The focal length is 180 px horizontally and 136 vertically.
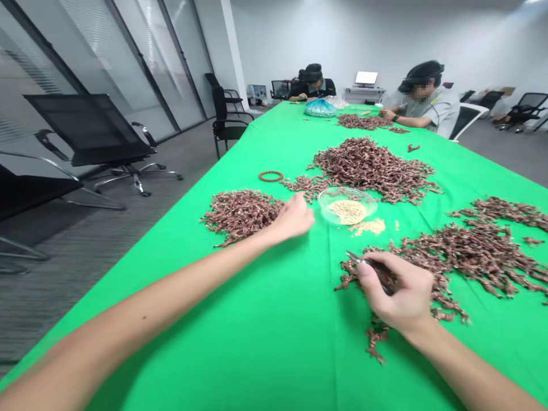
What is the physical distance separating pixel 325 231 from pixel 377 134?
1044 mm

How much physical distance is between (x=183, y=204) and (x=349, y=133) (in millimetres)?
1048

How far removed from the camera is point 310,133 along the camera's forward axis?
1022 mm

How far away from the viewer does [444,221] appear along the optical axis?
0.40 metres

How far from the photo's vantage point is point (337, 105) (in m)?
1.62

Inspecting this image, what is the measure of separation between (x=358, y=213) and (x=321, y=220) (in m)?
0.09

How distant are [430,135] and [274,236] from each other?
1387 mm

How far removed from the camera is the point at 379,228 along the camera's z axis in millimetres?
403

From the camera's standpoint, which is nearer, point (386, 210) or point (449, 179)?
point (386, 210)

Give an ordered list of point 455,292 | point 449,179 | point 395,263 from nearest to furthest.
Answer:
point 395,263 < point 455,292 < point 449,179

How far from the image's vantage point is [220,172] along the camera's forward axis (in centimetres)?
66.1

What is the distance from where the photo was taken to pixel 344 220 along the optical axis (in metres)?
0.42

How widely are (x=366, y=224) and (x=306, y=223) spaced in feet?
0.64

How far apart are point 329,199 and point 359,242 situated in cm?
18.1

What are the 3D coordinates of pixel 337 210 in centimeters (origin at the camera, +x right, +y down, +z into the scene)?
(16.5, 1.8, 44.8)

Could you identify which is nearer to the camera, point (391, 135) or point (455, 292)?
point (455, 292)

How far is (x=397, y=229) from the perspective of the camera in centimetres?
39.3

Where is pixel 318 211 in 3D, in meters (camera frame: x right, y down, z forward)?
(0.117, 0.021, 0.457)

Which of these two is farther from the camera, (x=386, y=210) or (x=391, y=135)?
(x=391, y=135)

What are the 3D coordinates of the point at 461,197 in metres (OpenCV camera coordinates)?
(0.583, -0.033, 0.469)

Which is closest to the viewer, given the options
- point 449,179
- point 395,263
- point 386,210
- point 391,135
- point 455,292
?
point 395,263

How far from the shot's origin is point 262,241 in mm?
290

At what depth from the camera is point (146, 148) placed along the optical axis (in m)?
1.83
